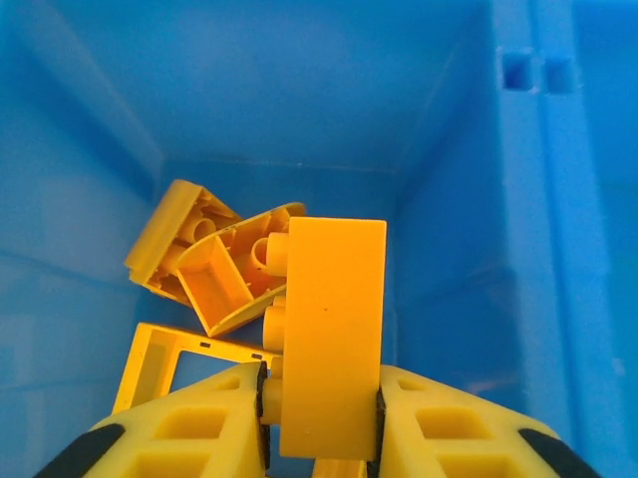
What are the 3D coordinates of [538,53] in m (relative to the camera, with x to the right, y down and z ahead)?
(0.058, -0.048, 0.101)

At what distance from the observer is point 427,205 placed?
14.9 centimetres

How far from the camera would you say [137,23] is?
4.72 inches

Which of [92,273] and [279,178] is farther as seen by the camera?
[279,178]

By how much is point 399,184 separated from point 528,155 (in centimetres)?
10.0

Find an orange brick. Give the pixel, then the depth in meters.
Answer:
[332, 329], 0.075 meters

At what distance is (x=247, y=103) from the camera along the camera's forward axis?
5.95 inches

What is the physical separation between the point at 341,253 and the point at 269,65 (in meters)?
0.087

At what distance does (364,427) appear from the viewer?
7.5cm

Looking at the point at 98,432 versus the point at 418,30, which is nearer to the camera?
the point at 98,432

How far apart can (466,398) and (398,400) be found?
1.3 centimetres

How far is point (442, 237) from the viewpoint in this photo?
132 millimetres

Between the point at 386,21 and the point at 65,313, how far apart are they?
0.140m

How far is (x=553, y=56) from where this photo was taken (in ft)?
0.329

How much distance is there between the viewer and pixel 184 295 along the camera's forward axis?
0.559ft

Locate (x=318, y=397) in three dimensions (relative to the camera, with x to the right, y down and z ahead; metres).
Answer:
(0.001, 0.030, 0.075)

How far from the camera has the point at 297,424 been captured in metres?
0.075
